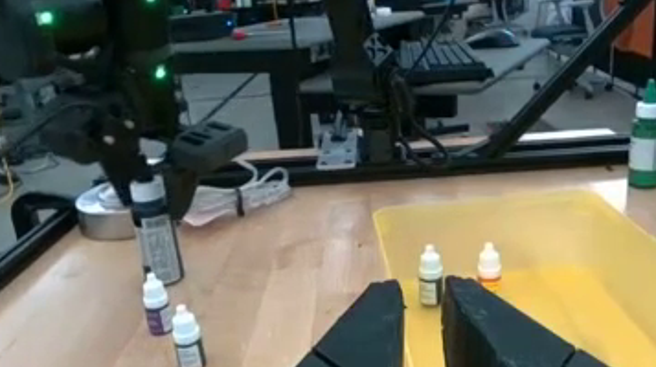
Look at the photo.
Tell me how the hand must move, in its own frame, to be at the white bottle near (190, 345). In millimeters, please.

left by 126 millimeters, then down by 182 millimeters, then forward by 246 millimeters

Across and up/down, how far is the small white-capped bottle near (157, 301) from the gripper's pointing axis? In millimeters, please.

left by 163 millimeters, then down by 176 millimeters

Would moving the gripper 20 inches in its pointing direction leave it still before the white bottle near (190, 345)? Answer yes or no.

no

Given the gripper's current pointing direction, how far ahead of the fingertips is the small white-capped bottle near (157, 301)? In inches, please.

approx. 11.6 inches

